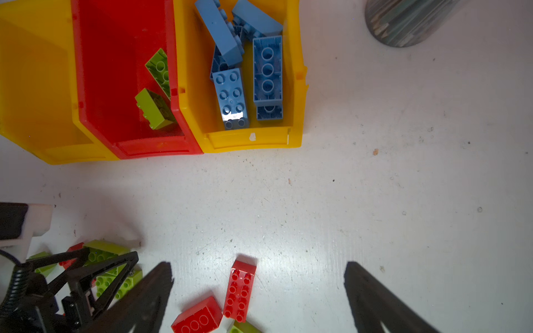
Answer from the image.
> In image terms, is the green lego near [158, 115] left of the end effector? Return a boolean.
true
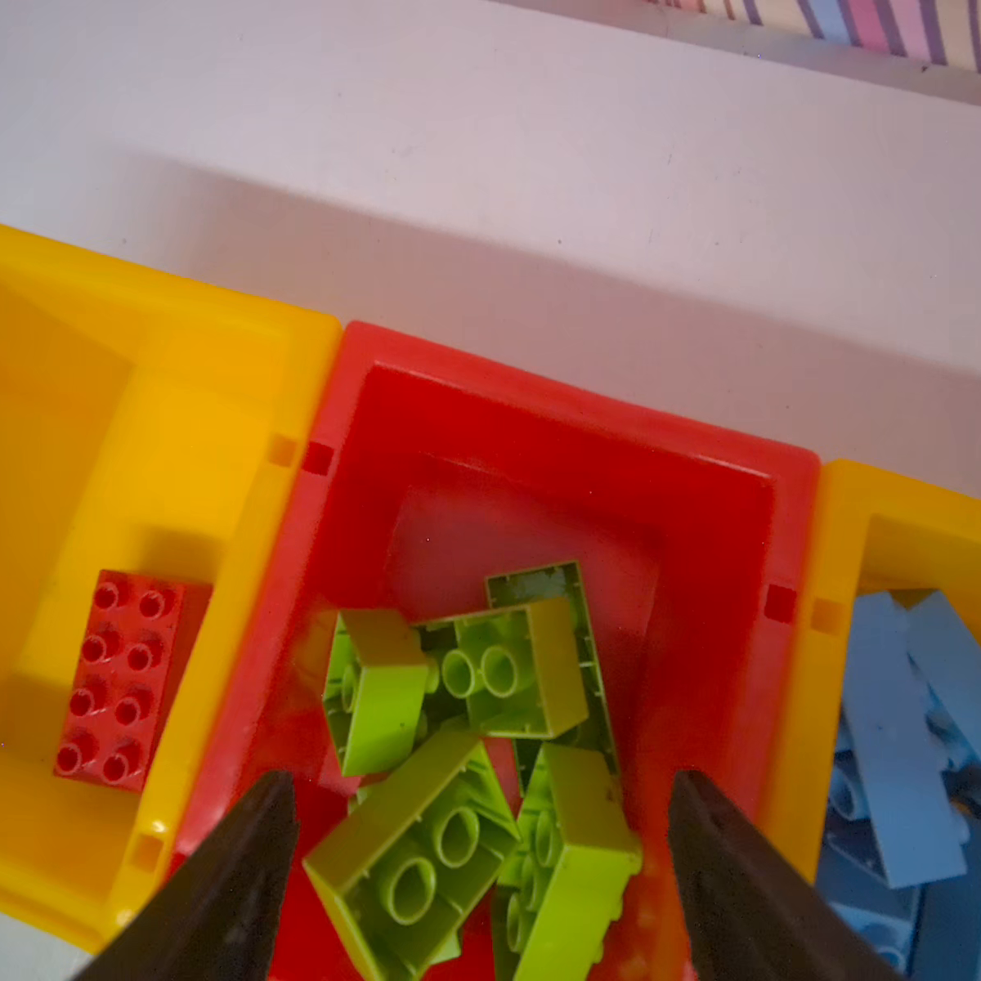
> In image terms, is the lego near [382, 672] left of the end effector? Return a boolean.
true
